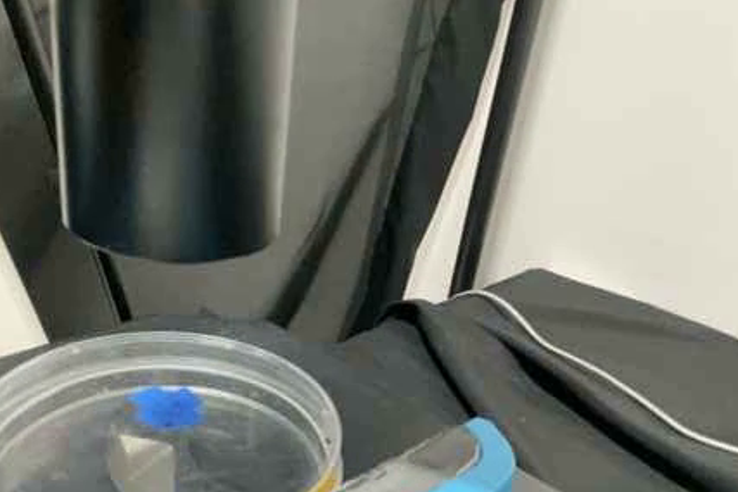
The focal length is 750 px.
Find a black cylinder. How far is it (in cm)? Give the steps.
Position in the image: (175, 18)
Endpoints: (57, 94), (289, 94)
Apparent size = 289 - 57 = 232 px
Actual size ≈ 4.3 cm
Depth = focal length * actual size / apparent size = 750 * 4.3 / 232 = 13.9 cm
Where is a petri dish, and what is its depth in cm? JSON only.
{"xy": [125, 449], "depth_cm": 19.8}
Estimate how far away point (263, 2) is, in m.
0.136
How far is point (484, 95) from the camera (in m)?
0.964
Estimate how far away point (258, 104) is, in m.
0.144
